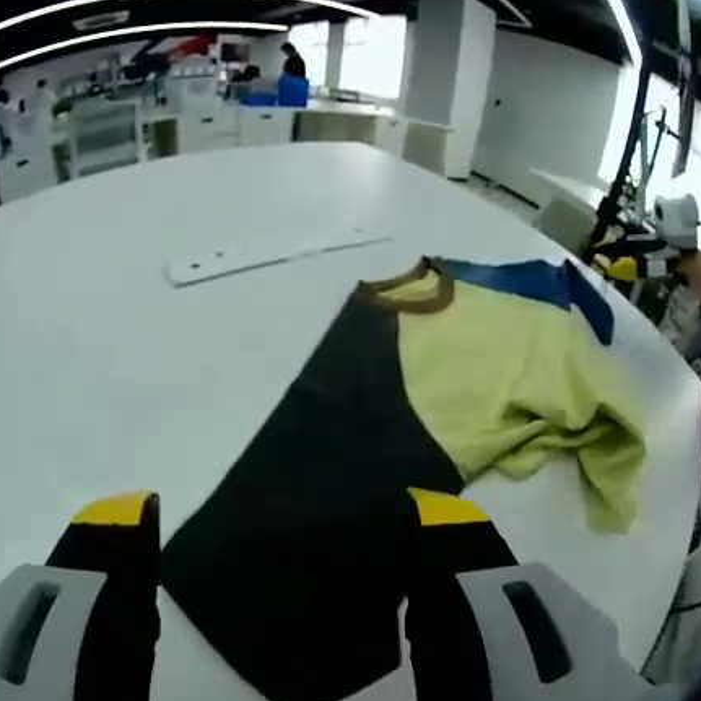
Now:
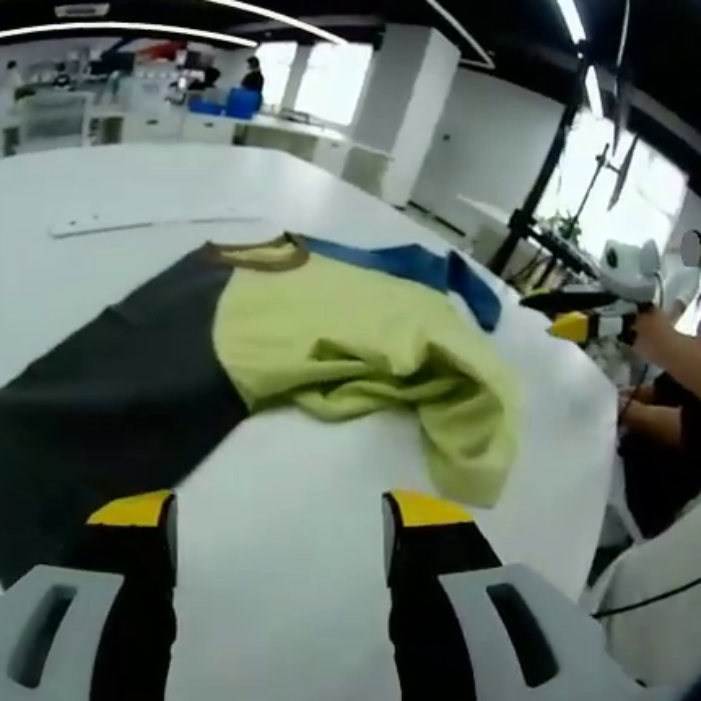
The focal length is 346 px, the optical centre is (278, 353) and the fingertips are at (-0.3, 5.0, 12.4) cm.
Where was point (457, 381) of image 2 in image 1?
[611, 426]
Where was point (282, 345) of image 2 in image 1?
[472, 407]
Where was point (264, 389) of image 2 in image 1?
[476, 463]
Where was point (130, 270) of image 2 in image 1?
[292, 327]
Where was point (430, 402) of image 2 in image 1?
[587, 446]
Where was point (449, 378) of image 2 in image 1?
[605, 424]
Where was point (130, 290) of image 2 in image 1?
[307, 356]
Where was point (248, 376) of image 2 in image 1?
[463, 454]
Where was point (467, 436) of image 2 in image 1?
[623, 481]
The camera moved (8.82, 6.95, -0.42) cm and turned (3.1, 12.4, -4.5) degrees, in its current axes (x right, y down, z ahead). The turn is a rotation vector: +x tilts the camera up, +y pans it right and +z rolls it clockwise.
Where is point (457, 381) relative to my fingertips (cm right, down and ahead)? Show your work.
Match in image 1: (611, 426)
Lens distortion: too large to triangulate
Estimated depth ≈ 22.3 cm
Right of the camera ≈ 12.8 cm
Down from the camera ≈ 2.0 cm
From the fingertips = (right, down, depth) - fingertips = (12.8, 2.0, 22.3) - (-0.3, 5.0, 12.4) = (13.1, -3.0, 9.9) cm
Between the fingers? no
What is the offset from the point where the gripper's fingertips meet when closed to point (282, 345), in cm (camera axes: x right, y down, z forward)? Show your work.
Match in image 1: (472, 407)
Lens distortion: too large to triangulate
Estimated depth ≈ 26.4 cm
Right of the camera = (x - centre x) * depth / focal length = (282 - 278) * 26.4 / 346 = 0.3 cm
Down from the camera = (y - centre y) * depth / focal length = (345 - 353) * 26.4 / 346 = -0.6 cm
From the fingertips = (right, down, depth) - fingertips = (0.3, -0.6, 26.4) - (-0.3, 5.0, 12.4) = (0.6, -5.6, 14.0) cm
Between the fingers? no
